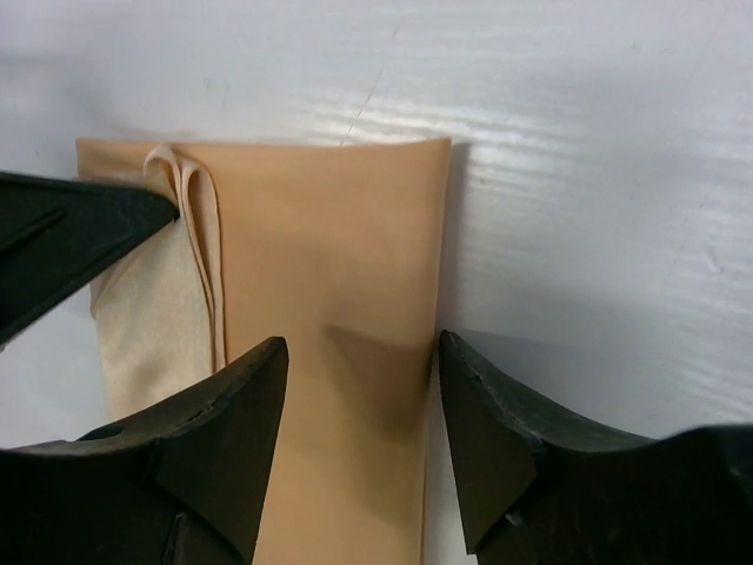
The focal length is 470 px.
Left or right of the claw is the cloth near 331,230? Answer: Left.
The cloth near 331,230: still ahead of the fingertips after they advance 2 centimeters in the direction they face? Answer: Yes.
